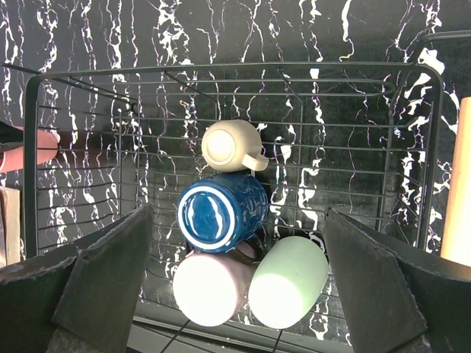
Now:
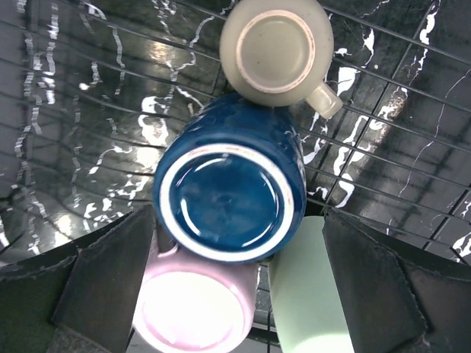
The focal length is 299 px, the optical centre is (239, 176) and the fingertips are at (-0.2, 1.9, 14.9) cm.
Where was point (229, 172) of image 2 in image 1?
[204, 201]
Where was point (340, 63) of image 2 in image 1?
[279, 144]
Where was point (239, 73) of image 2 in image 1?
[208, 159]
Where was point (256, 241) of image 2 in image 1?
[222, 235]
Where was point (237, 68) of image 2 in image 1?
[207, 158]
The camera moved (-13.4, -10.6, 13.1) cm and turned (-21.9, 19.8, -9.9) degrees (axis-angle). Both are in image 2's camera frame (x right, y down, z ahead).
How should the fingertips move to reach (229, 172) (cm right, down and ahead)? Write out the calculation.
Match in image 1: (204, 201)
Lens distortion: small
With the camera's turn undone = (204, 201) rotated by (21.9, -19.8, 9.9) degrees = (91, 61)
Shift in x = 91 - 229 = -138 px
Pixels from centre = 91 - 239 = -148 px
Depth = (focal length * move right - pixels from centre * move ahead) / shift = (299 * (-13.4) - (-148) * 13.1) / (-138) = (-4006.6 - (-1938.8)) / (-138) = -2067.8 / (-138) = 15.0 cm
Right of the camera = (x - centre x) * depth / focal length = (229 - 239) * 15.0 / 299 = -0.5 cm
Down from the camera = (y - centre y) * depth / focal length = (172 - 176) * 15.0 / 299 = -0.2 cm
Offset = (right, down, depth) - fingertips = (-0.5, -0.2, 15.0) - (-0.2, 1.9, 14.9) = (-0.3, -2.1, 0.1) cm
Would the fingertips close on that exact spot? no
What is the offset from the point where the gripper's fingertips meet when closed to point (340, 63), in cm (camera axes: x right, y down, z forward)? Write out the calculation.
Match in image 1: (279, 144)
Lens distortion: small
With the camera's turn undone = (279, 144) rotated by (21.9, -19.8, 9.9) degrees = (189, 14)
Shift in x = 189 - 340 = -151 px
Pixels from centre = 189 - 239 = -50 px
Depth = (focal length * move right - pixels from centre * move ahead) / shift = (299 * (-13.4) - (-50) * 13.1) / (-151) = (-4006.6 - (-655)) / (-151) = -3351.6 / (-151) = 22.2 cm
Right of the camera = (x - centre x) * depth / focal length = (340 - 239) * 22.2 / 299 = 7.5 cm
Down from the camera = (y - centre y) * depth / focal length = (63 - 176) * 22.2 / 299 = -8.4 cm
Offset = (right, down, depth) - fingertips = (7.5, -8.4, 22.2) - (-0.2, 1.9, 14.9) = (7.7, -10.3, 7.3) cm
Would the fingertips close on that exact spot? no
